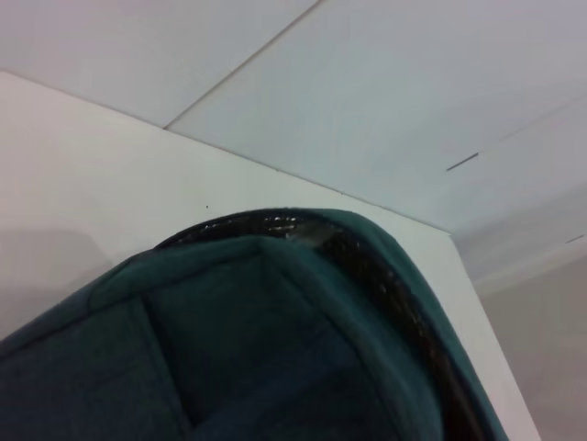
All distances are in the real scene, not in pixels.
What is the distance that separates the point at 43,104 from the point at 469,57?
0.34m

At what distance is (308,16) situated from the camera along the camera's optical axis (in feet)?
1.26

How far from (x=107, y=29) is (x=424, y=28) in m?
0.23

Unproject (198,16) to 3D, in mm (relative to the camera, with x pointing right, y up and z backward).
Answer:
(-57, 131, -358)

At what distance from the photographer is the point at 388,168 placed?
2.104 ft

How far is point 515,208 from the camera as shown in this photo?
0.91m

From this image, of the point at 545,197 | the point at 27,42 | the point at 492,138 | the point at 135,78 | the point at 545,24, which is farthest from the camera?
the point at 545,197

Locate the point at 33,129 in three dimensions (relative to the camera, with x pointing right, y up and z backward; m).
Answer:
(-0.156, 0.057, -0.346)

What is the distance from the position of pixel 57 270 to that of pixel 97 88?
0.476ft

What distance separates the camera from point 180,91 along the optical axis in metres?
0.42

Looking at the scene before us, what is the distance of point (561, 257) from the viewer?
1.33 m

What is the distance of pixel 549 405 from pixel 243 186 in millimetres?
1255

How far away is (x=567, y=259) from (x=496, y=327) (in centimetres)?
26.9

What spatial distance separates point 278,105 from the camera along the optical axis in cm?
46.8

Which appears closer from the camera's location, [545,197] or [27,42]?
[27,42]

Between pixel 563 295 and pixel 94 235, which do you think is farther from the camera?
pixel 563 295

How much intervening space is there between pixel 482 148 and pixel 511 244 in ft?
1.69

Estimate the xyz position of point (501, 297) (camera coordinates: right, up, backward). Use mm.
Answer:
(573, -200, -1511)

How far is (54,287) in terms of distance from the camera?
0.998 feet

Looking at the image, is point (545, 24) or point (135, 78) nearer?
point (135, 78)

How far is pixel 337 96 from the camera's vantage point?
480 millimetres

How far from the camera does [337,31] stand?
1.330 feet

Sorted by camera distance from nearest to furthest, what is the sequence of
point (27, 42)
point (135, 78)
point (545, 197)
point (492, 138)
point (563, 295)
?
point (27, 42), point (135, 78), point (492, 138), point (545, 197), point (563, 295)
